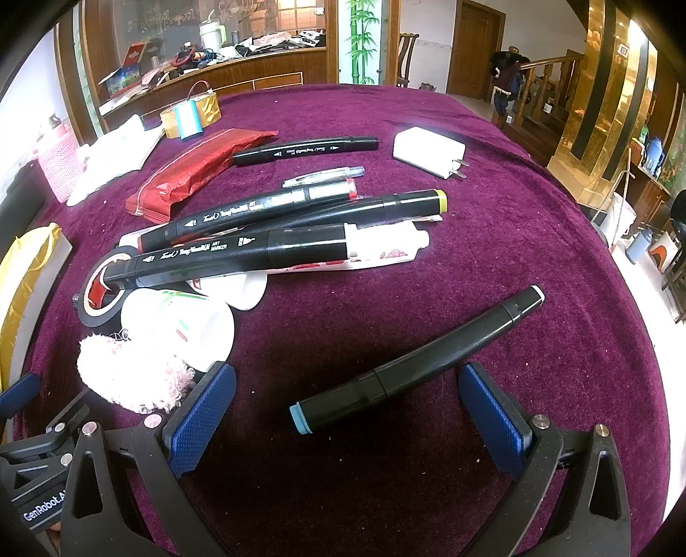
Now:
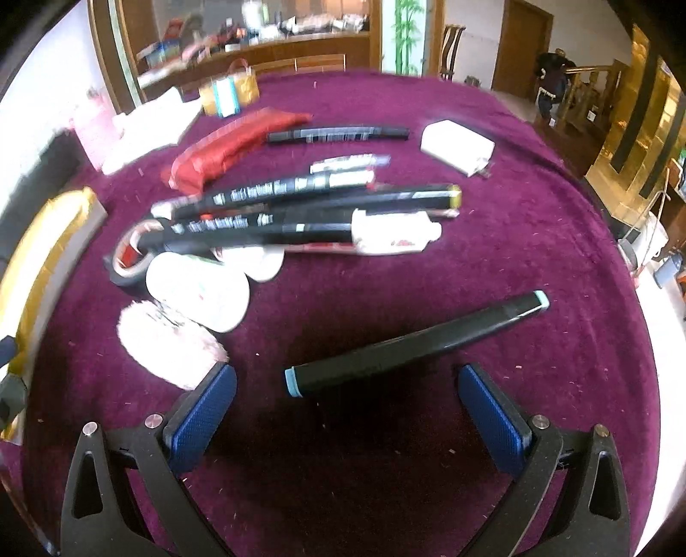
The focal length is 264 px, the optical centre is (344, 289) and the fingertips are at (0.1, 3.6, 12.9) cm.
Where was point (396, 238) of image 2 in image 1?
[387, 248]
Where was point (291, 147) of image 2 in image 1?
[259, 165]
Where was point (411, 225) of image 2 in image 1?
[400, 234]
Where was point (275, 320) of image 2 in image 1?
[266, 351]
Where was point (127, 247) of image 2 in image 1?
[96, 284]
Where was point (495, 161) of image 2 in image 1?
[468, 162]
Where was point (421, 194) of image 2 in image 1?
[408, 201]
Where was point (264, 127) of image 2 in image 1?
[230, 147]
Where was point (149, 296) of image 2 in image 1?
[125, 336]
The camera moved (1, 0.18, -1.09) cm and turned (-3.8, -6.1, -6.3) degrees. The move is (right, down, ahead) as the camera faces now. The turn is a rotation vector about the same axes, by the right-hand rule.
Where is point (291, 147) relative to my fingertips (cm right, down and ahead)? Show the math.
Same point in image 1: (259, 165)
Lens distortion: too large to triangulate
Depth by eye: about 23.9 cm
Right of the camera: about -5.5 cm
Down from the camera: about -14.7 cm
Offset = (right, down, depth) - fingertips = (-5.5, -14.7, 23.9) - (0.1, 3.6, 12.9) = (-5.6, -18.3, 11.0) cm
Between the fingers? no
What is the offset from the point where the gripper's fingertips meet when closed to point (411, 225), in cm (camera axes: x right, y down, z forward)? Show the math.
Same point in image 1: (400, 234)
Lens distortion: small
Corrected for the turn = (400, 234) rotated by (3.8, 6.1, 6.3) degrees = (438, 222)
Parallax in x = 438 - 411 = 27 px
Pixels from centre = 438 - 344 = 94 px
Depth = (focal length * move right - pixels from centre * move ahead) / parallax = (264 * 1 - 94 * (-1.09)) / 27 = (264 - (-102.46)) / 27 = 366.46 / 27 = 13.6 cm
Right of the camera: about 3.6 cm
Down from the camera: about -3.5 cm
Offset = (right, down, depth) - fingertips = (3.6, -3.5, 13.6) - (0.1, 3.6, 12.9) = (3.5, -7.1, 0.7) cm
Between the fingers? no
